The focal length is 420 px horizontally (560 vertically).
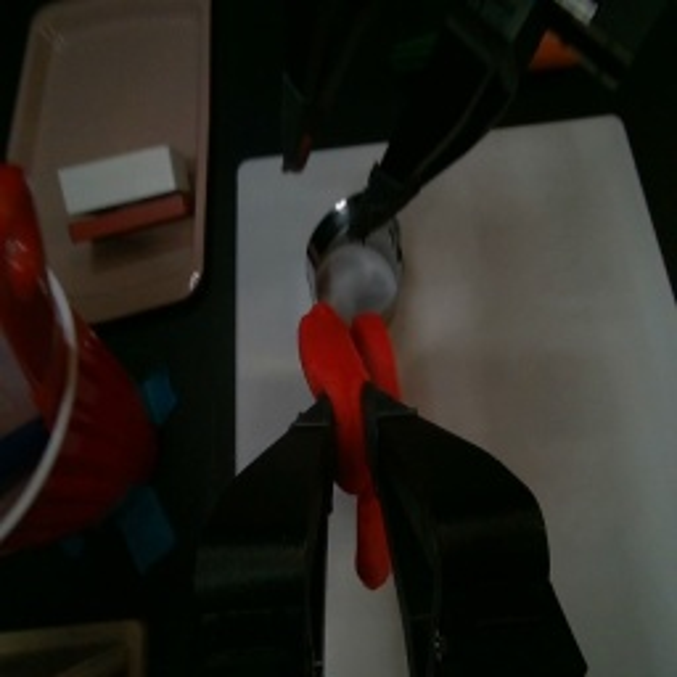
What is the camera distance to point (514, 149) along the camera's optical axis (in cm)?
30.5

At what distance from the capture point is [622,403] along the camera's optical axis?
254mm

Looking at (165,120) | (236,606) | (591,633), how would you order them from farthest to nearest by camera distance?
(165,120)
(591,633)
(236,606)

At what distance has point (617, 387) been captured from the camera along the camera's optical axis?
257 mm

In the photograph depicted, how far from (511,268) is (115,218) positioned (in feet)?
0.90

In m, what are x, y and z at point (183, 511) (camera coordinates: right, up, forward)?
(-0.096, -0.078, 0.253)

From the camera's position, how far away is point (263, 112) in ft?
1.08

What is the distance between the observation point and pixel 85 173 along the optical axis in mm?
287

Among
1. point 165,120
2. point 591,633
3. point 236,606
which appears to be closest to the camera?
point 236,606

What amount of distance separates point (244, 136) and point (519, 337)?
0.23 metres

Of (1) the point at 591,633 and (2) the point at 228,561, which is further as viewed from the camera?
(1) the point at 591,633

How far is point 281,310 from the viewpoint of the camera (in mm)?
280

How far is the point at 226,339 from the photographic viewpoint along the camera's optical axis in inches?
11.03

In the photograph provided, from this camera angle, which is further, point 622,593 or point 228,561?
point 622,593

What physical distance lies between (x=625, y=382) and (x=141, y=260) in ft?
1.09

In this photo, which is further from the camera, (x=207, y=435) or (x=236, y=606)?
(x=207, y=435)

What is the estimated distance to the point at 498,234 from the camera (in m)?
0.29

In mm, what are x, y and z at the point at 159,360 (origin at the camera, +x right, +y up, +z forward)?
(-121, -10, 279)

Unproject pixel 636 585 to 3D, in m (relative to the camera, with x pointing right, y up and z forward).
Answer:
(0.164, -0.102, 0.228)

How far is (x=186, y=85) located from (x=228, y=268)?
0.452 feet

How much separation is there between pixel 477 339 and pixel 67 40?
15.61 inches

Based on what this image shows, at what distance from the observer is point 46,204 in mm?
318

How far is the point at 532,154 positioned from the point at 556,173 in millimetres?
20
